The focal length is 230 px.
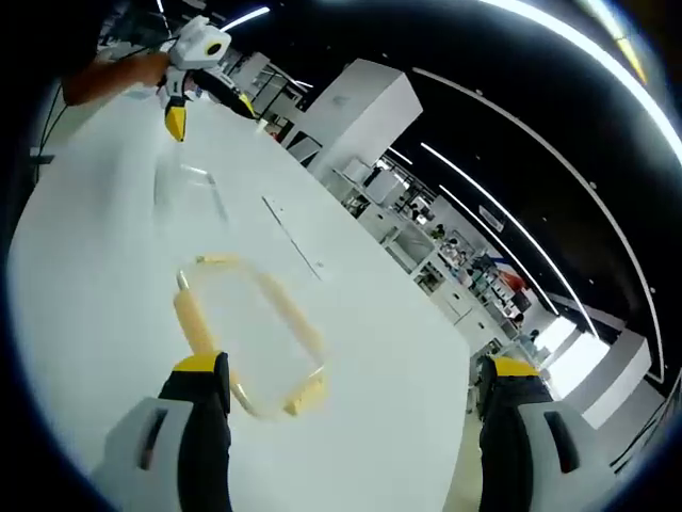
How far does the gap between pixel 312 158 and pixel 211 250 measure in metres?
3.134

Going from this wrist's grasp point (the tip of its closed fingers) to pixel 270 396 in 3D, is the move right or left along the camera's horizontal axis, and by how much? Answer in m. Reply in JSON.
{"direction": "left", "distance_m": 0.098}

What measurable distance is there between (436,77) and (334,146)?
72.52 inches

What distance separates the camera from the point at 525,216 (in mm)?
3444

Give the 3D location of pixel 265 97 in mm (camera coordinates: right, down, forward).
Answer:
(-2666, -4967, 5162)

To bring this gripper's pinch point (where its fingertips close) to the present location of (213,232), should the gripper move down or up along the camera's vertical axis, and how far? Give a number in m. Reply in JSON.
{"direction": "up", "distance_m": 0.102}

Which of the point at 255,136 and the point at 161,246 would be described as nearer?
the point at 161,246

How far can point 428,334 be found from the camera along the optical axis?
2.023ft

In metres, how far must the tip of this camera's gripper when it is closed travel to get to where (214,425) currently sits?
0.097

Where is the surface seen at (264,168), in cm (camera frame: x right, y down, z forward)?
(-33.5, -35.0, 75.5)

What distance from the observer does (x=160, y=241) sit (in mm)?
219

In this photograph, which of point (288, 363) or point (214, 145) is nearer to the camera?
point (288, 363)

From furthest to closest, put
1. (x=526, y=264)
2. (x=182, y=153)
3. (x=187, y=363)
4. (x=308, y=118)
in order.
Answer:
(x=526, y=264) > (x=308, y=118) > (x=182, y=153) > (x=187, y=363)

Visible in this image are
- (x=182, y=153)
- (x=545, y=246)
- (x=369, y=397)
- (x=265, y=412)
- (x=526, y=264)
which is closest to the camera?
(x=265, y=412)

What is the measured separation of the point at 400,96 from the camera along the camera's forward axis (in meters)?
2.750

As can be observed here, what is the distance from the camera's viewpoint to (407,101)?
2.919 m

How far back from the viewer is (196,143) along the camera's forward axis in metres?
0.500

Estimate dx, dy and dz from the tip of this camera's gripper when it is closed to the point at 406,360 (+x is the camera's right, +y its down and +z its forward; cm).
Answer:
(9.9, 15.1, 29.9)

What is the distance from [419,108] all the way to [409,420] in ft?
14.000

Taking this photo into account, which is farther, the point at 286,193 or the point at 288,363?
the point at 286,193

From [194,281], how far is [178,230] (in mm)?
97

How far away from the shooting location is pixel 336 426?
0.688 ft

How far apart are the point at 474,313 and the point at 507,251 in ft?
11.089

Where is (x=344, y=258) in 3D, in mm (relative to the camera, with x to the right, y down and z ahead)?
(-23, -5, 620)

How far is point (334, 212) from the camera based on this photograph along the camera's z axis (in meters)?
0.920

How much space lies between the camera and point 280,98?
531.6 cm

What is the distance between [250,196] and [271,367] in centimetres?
43.1
